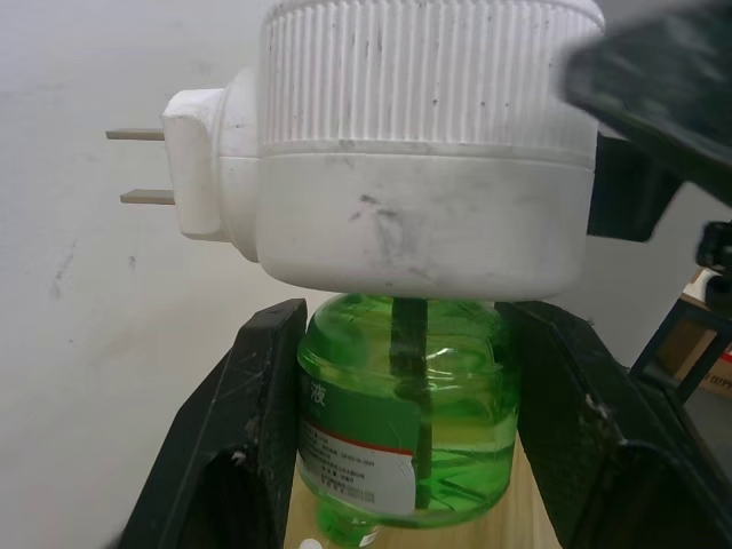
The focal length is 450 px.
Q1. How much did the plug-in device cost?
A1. I can't tell its price from the photo.

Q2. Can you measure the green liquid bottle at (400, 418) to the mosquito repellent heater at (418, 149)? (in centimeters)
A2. The distance of the green liquid bottle at (400, 418) from the mosquito repellent heater at (418, 149) is about 3.9 centimeters.

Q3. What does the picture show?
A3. Black gripper fingers are around a bottle of green liquid attached beneath a white plug-in device, with a pale wall behind.

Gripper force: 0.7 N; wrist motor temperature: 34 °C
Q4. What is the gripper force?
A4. The gripper force is 0.7 N.

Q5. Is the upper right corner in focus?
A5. No, it's blurry.

